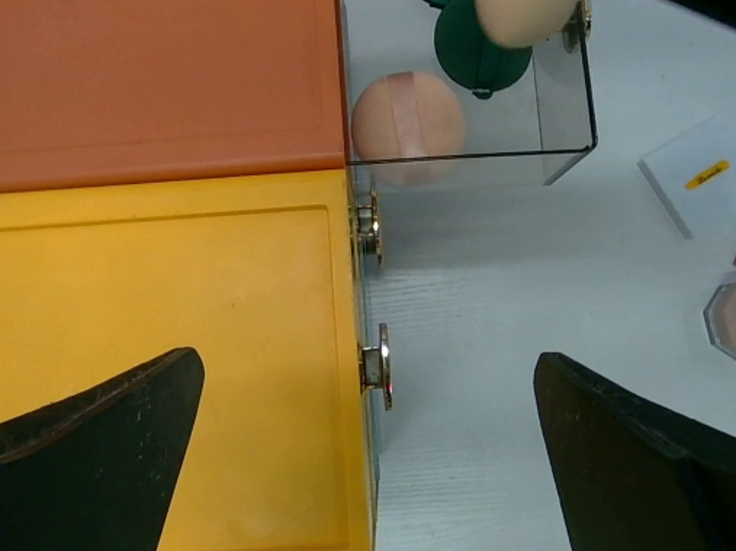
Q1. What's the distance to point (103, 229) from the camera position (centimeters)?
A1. About 23.2cm.

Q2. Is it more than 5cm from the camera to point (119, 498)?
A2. yes

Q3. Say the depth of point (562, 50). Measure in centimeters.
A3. The depth is 26.7cm.

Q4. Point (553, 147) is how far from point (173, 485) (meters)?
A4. I get 0.234m.

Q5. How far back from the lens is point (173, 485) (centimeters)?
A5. It's about 13.1cm away.

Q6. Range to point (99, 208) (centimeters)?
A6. 23.1cm.

